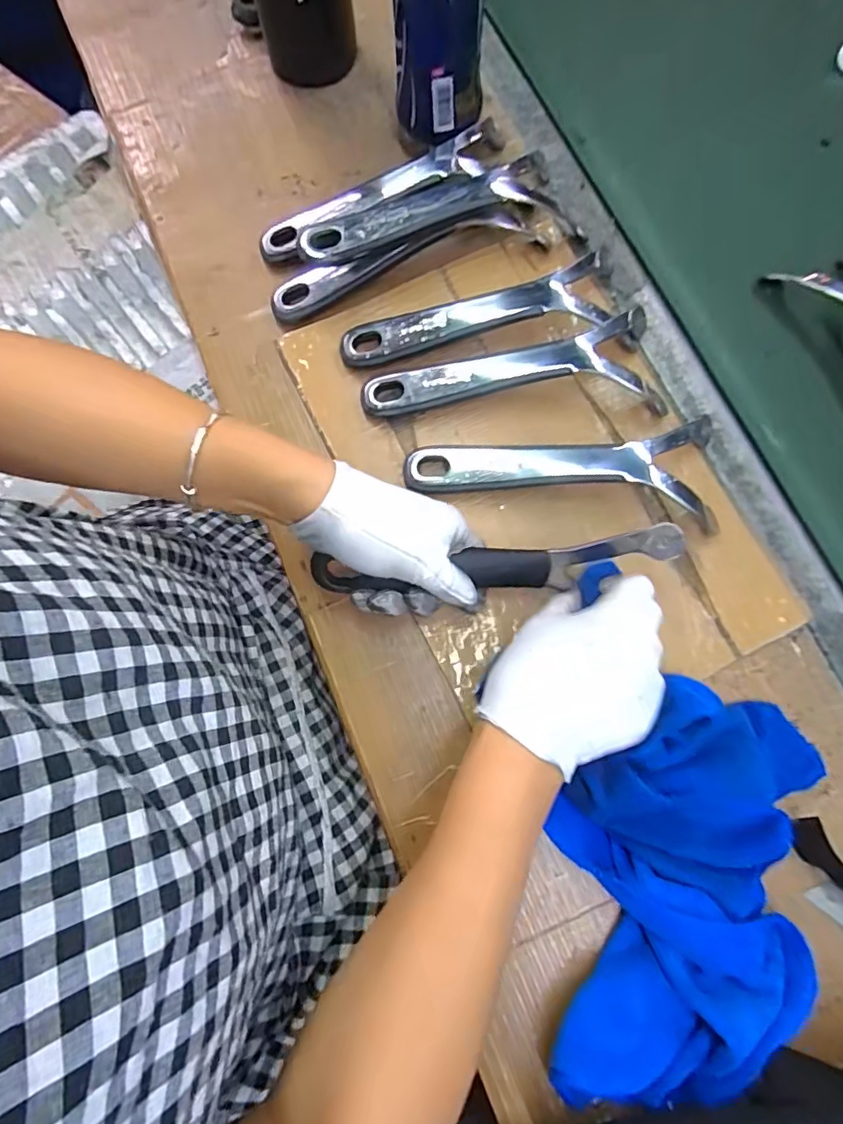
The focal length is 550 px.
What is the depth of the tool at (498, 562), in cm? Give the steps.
Edge pixels: (314, 580), (685, 550)
Real size across the line of sight ≈ 24.1 cm
Size in pixels = √((685 − 314)² + (580 − 550)²) = 372 px
Distance from the camera = focal length × real size ÷ size in pixels = 550 × 24.1 ÷ 372 = 35.6 cm
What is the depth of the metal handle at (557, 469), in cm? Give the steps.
Edge pixels: (406, 485), (686, 485)
Real size across the line of sight ≈ 19.8 cm
Size in pixels = 686 − 406 = 280 px
Distance from the camera = focal length × real size ÷ size in pixels = 550 × 19.8 ÷ 280 = 38.9 cm
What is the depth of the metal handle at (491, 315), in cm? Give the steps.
Edge pixels: (342, 361), (605, 310)
Real size across the line of sight ≈ 20.2 cm
Size in pixels = √((605 − 342)² + (361 − 310)²) = 268 px
Distance from the camera = focal length × real size ÷ size in pixels = 550 × 20.2 ÷ 268 = 41.5 cm
